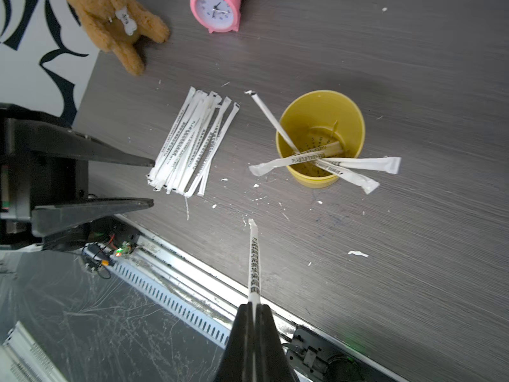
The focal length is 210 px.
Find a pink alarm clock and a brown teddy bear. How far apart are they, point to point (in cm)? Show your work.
Pink alarm clock: pixel (217, 13), depth ≈ 47.2 cm
Brown teddy bear: pixel (115, 21), depth ≈ 47.0 cm
Difference across the image ≈ 22.4 cm
Depth difference = 47.2 - 47.0 = 0.2 cm
Straight-line distance = √(difference across the image² + depth difference²) = √(22.4² + 0.2²) = 22.4 cm
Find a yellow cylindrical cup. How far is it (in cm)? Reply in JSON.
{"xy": [321, 118], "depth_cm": 34.4}
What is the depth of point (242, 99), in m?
0.492
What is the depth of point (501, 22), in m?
0.378
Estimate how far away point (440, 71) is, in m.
0.396
